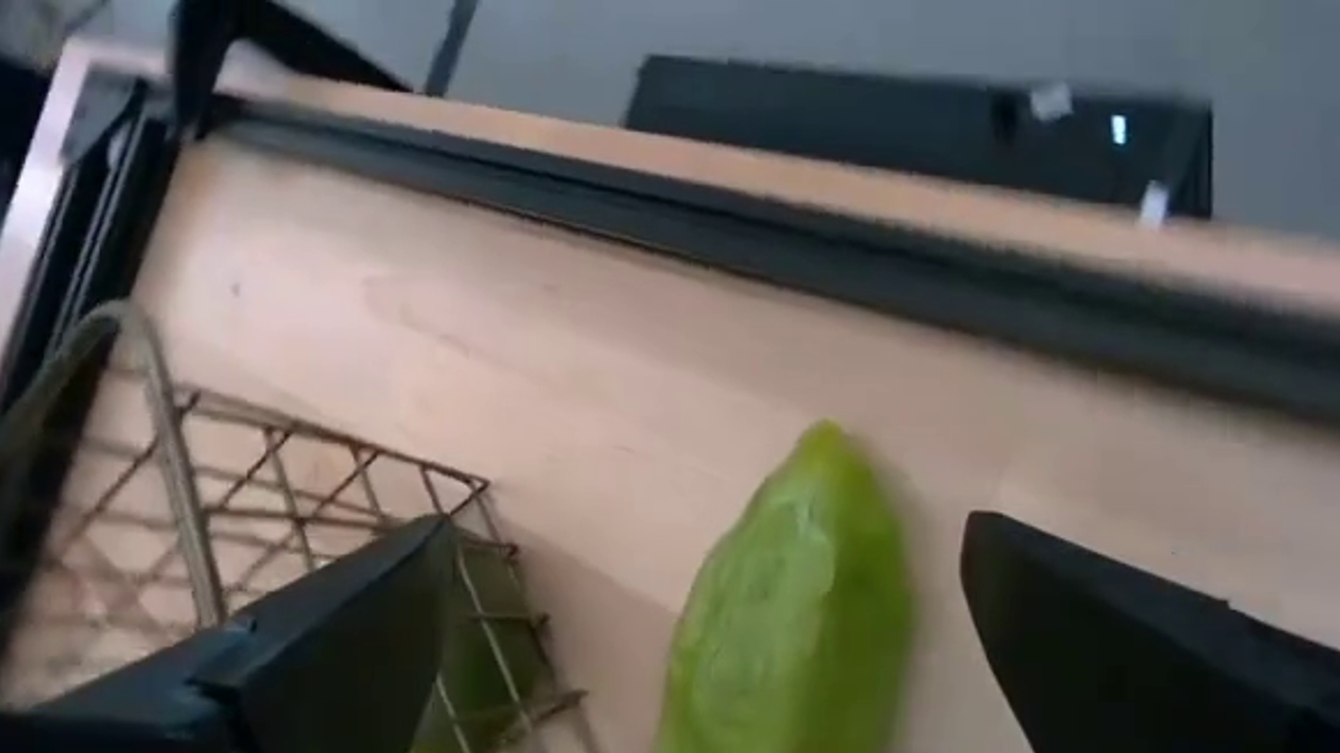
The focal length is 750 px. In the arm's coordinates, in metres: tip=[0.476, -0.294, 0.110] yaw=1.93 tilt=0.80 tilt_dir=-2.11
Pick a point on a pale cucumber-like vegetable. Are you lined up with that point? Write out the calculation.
Pale cucumber-like vegetable: pixel (791, 636)
Where the gripper would land, going straight down: (862, 561)
Gap right in the picture: about -0.015 m
Gap up in the picture: about -0.016 m
Picture right, in the arm's axes = (cos(yaw), sin(yaw)) = (cos(1.93), sin(1.93)) = (-0.352, 0.936)
Picture up, in the arm's axes = (-sin(yaw), cos(yaw)) = (-0.936, -0.352)
Move = gap right * picture right + gap up * picture up = -0.015 * (-0.352, 0.936) + (-0.016) * (-0.936, -0.352) = (0.020, -0.008) m
Target = tip + move = (0.476, -0.294) + (0.020, -0.008) = (0.496, -0.302) m
Distance to move = sqrt(0.020^2 + (-0.008)^2) = 0.022 m
Lined up (within 0.02 m)? 0.022 >= 0.02, so no
